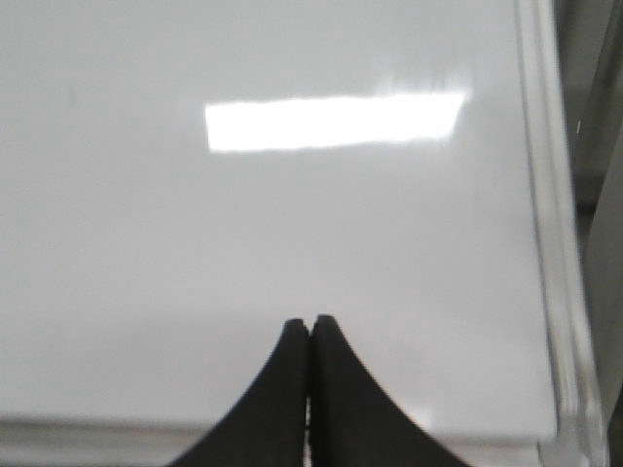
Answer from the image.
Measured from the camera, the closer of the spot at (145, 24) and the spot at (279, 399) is the spot at (279, 399).
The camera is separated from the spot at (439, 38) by 28cm.
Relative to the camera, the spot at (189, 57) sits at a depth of 27cm.
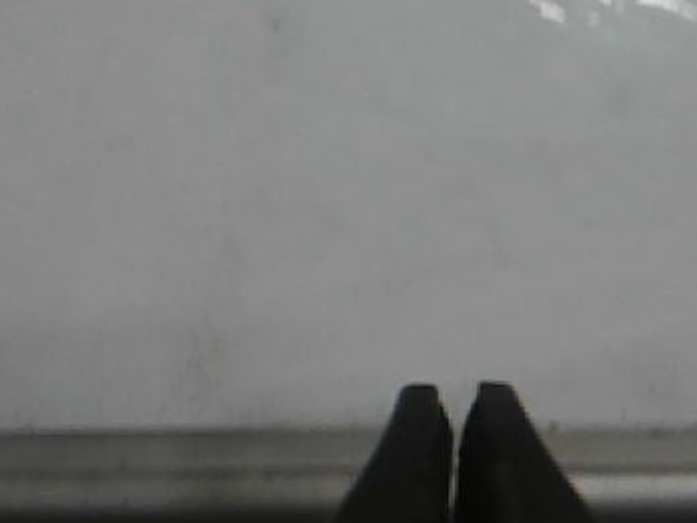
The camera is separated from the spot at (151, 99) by 25cm.
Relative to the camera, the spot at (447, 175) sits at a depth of 24cm.
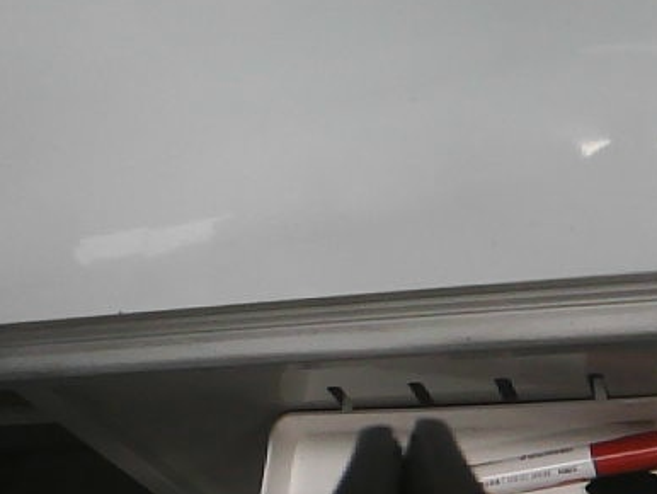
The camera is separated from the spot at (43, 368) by 29cm.
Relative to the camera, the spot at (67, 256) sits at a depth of 29cm.
